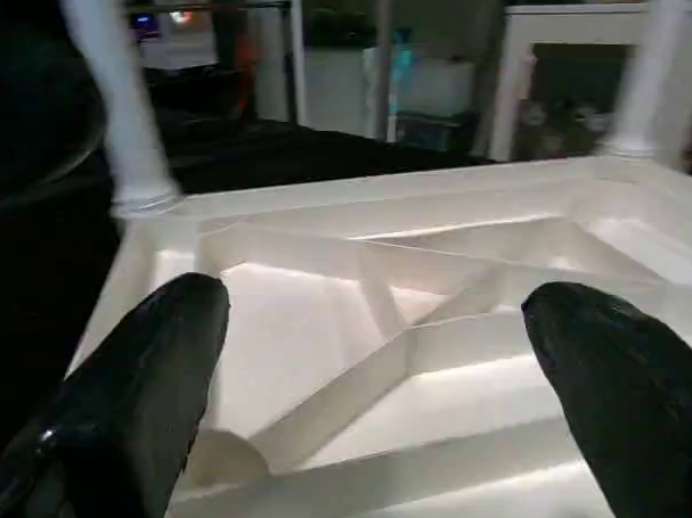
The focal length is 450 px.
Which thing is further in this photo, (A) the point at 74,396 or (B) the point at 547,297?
(B) the point at 547,297

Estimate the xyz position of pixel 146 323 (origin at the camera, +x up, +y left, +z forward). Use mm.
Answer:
(-11, 34, 77)

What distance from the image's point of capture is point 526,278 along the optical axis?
0.27 metres

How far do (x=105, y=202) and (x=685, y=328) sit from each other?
0.52m

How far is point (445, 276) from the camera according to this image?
0.920 ft

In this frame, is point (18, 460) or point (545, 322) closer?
point (18, 460)

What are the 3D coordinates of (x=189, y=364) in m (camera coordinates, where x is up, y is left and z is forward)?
(-0.020, 0.029, 0.083)

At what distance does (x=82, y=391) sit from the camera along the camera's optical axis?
0.210 ft

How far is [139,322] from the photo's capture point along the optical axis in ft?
0.26

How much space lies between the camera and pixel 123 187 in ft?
1.21

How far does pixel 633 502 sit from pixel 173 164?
63.0cm

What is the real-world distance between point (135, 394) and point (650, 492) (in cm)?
7.9

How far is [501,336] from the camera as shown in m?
0.23

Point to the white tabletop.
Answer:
(439, 328)

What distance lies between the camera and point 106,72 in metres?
0.34

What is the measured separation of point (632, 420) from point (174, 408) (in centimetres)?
7.5

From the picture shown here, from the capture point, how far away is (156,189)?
37.4 cm
